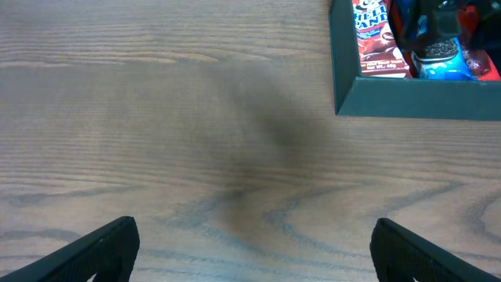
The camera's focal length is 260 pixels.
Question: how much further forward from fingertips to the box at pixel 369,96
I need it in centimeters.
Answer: 20.3 centimeters.

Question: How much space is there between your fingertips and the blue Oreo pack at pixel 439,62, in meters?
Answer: 0.282 meters.

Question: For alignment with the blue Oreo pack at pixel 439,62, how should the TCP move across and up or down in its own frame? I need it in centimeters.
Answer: Right by 19.5 centimeters, then up by 3.1 centimeters.

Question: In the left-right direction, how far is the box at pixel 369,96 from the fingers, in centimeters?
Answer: Right by 13.0 centimeters.

